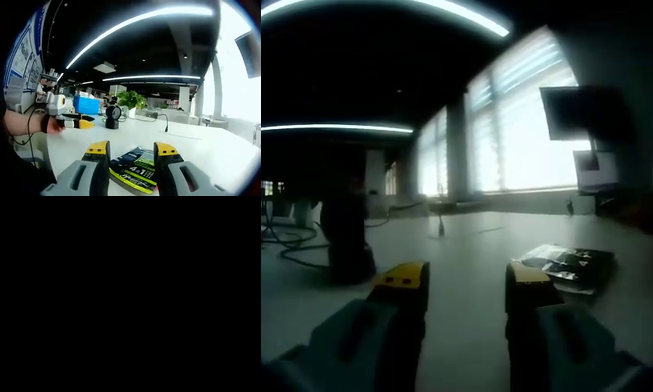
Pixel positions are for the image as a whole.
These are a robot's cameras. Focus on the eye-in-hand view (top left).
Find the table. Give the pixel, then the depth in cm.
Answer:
[196,143], 32.6 cm

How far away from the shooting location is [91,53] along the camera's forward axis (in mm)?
2926

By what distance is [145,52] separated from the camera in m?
2.72

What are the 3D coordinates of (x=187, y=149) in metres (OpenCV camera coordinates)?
(0.212, 0.201, 0.269)

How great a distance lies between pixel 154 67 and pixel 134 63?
885 millimetres

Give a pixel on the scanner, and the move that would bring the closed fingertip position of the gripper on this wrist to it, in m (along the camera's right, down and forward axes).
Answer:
[112, 116], offset (-0.138, 0.031, 0.328)

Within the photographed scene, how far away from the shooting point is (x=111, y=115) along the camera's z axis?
1.492ft

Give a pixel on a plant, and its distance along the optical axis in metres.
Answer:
(131, 99), 0.955 metres

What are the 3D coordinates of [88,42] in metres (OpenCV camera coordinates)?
(-1.658, -2.037, 2.188)

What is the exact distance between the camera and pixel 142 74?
441.5 cm

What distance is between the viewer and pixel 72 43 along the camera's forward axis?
2.08 metres

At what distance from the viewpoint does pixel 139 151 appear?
0.767 ft

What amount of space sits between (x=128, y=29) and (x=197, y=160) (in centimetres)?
267.6

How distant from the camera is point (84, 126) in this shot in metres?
0.22

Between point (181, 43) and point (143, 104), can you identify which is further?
point (181, 43)

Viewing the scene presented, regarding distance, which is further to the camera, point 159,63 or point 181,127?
point 159,63

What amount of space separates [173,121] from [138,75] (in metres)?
3.84

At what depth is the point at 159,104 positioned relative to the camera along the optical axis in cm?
537.9

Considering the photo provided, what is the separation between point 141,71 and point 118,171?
434.1 cm
